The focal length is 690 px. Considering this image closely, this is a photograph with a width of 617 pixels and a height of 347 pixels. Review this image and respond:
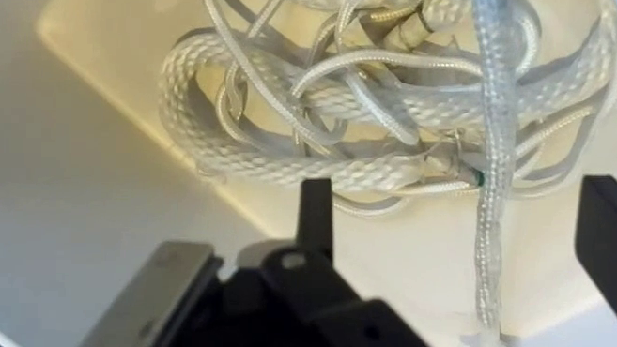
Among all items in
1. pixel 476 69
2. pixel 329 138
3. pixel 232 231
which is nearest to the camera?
pixel 476 69

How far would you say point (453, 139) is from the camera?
14.64 inches

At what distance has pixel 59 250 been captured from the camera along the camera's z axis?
373 mm

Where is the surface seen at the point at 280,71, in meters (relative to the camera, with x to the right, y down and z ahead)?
(-0.015, -0.056, 0.375)

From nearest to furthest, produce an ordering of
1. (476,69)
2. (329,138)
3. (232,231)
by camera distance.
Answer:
(476,69) → (329,138) → (232,231)

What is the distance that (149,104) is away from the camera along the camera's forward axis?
43.2 centimetres

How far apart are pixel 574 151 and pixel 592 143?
10mm

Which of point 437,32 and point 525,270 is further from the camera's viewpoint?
point 525,270

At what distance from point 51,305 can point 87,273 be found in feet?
0.09

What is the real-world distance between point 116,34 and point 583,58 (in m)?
0.26

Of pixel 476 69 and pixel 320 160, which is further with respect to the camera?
pixel 320 160

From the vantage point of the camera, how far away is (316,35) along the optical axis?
36.3cm

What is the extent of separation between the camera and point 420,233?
16.48 inches

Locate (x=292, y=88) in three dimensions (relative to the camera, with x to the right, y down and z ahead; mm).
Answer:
(-8, -46, 375)

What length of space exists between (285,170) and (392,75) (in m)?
0.09

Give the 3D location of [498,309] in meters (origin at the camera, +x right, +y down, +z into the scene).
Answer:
(0.119, 0.085, 0.429)

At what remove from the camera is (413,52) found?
351mm

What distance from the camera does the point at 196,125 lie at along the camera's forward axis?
0.42 m

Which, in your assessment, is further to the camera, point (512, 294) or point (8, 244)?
point (512, 294)

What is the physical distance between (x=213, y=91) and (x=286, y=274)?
0.30 meters

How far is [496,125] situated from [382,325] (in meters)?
0.26

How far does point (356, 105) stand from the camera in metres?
0.37

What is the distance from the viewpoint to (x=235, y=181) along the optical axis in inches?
17.44
